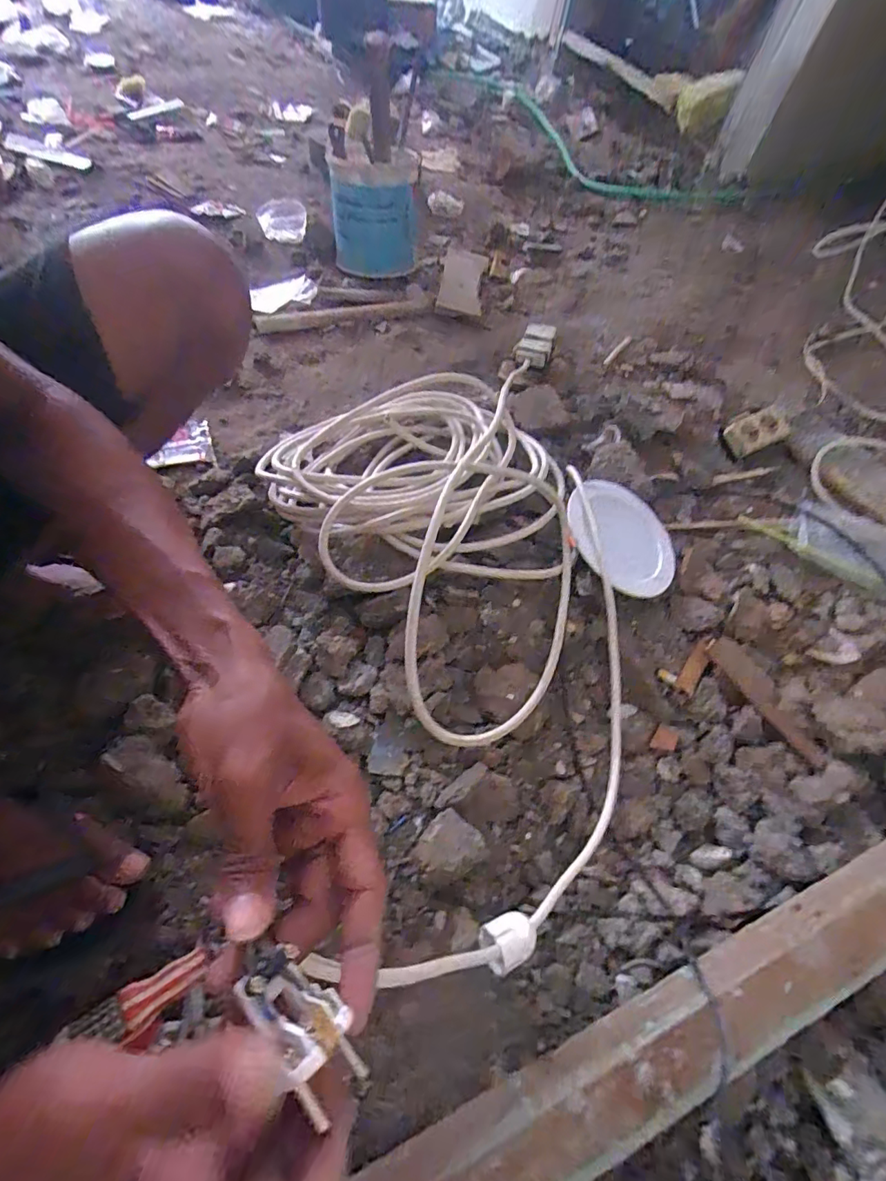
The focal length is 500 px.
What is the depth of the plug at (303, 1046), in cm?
18.3
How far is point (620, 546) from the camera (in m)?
0.693
